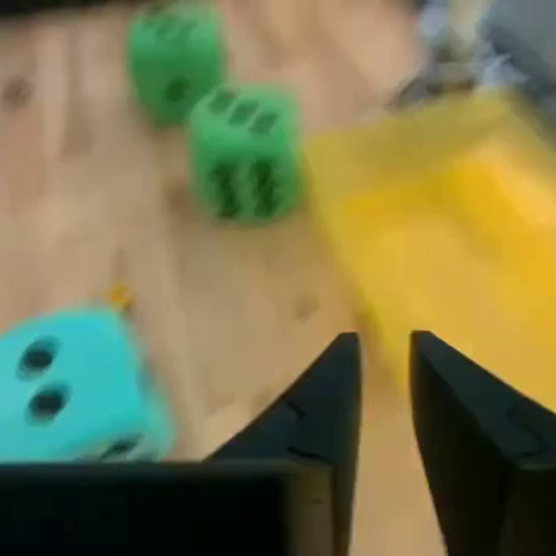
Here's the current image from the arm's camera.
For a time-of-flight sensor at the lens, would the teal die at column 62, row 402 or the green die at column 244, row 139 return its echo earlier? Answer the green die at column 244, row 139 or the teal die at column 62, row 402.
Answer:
the teal die
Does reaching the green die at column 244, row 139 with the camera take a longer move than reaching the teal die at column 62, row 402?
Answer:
yes
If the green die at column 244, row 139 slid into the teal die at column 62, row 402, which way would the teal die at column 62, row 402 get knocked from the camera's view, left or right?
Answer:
left
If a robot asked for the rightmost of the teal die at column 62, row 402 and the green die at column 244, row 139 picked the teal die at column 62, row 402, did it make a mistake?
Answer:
yes
